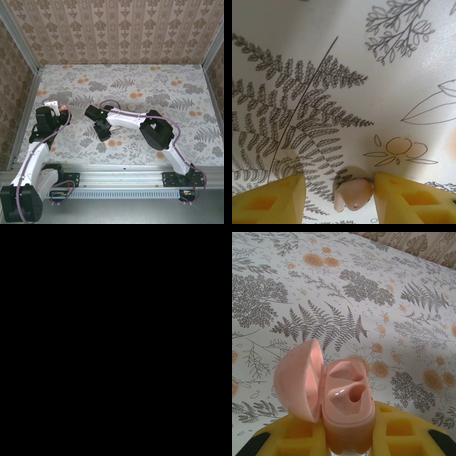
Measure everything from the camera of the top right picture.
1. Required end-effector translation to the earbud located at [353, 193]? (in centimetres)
right: 0.7, down: 0.1, back: 0.7
